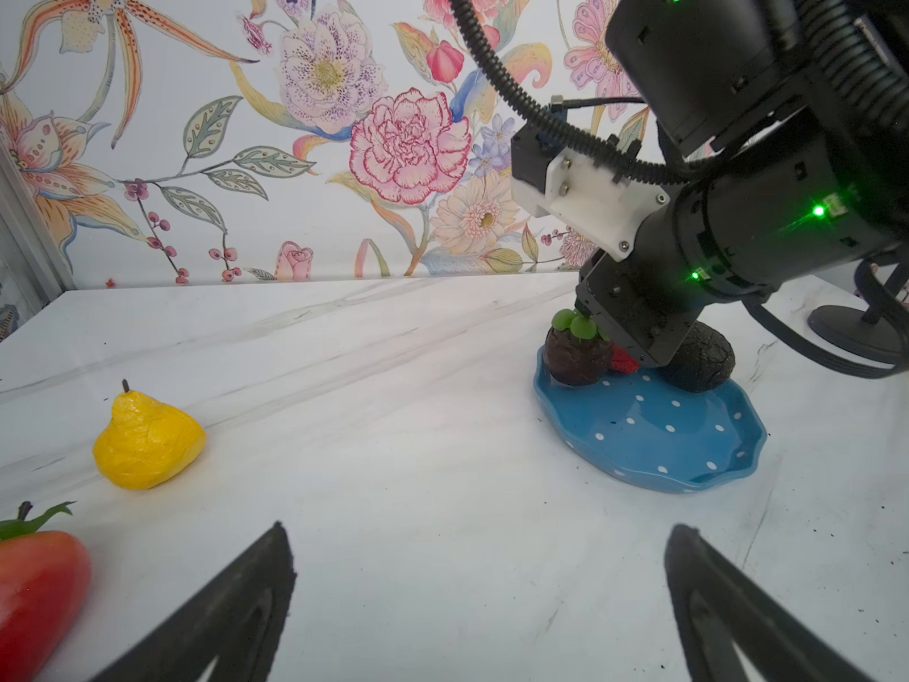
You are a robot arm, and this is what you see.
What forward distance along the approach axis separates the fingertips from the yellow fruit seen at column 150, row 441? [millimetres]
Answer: It's 123mm.
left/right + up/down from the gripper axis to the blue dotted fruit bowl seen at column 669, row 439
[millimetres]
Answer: It's 156mm right and 128mm down.
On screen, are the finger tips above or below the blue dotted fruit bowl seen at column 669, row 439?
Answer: In the picture, the finger tips are below the blue dotted fruit bowl seen at column 669, row 439.
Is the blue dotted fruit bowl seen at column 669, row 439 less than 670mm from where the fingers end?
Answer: Yes
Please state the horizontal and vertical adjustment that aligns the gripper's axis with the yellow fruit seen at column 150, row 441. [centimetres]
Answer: It's 20.7cm left and 7.8cm down.
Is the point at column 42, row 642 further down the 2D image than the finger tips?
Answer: Yes.
